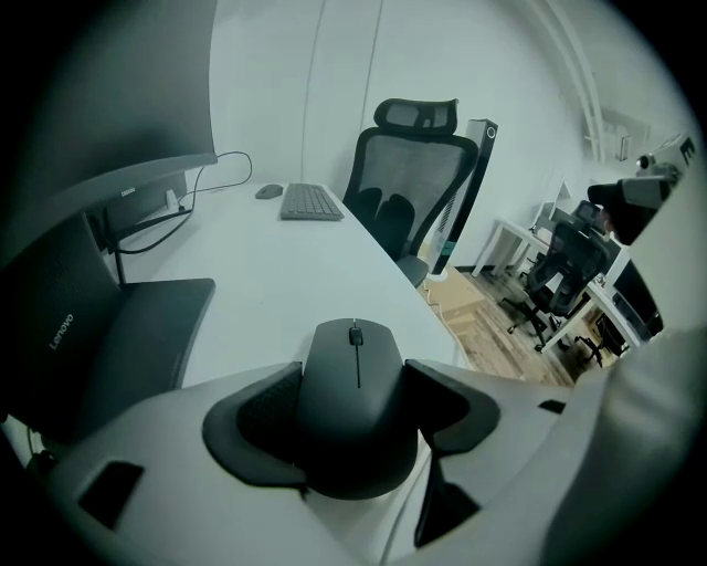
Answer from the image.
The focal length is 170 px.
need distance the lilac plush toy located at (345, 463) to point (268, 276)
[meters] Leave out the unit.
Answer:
no lilac plush toy in view
